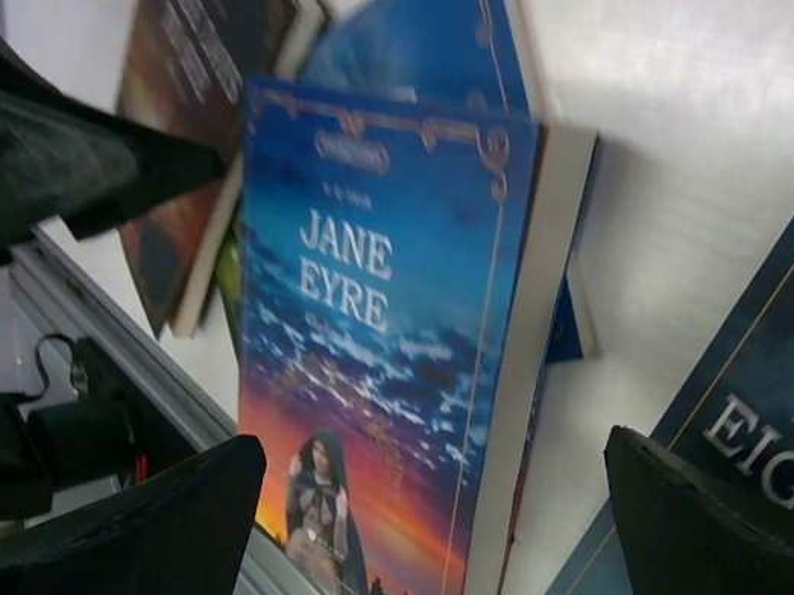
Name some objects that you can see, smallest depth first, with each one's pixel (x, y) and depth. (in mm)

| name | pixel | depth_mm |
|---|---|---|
| blue book | [462, 52] | 198 |
| brown book | [187, 64] | 299 |

